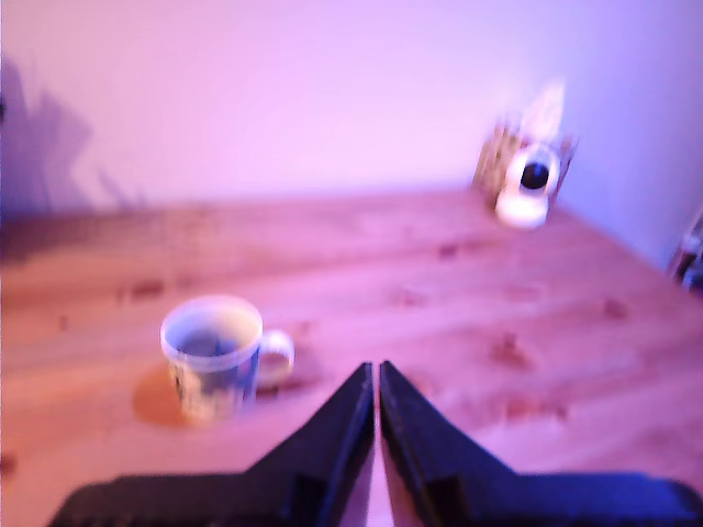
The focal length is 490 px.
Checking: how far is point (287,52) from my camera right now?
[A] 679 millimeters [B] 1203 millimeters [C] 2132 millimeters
[A] 679 millimeters
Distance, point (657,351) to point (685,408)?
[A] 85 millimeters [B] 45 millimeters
[A] 85 millimeters
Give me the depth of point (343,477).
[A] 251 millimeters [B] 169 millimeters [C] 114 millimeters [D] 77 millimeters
[D] 77 millimeters
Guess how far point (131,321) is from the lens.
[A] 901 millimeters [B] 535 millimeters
[B] 535 millimeters
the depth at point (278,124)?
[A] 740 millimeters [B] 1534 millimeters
[A] 740 millimeters
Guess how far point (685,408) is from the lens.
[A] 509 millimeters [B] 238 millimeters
[A] 509 millimeters
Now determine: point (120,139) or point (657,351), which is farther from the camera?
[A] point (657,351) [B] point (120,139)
[B] point (120,139)
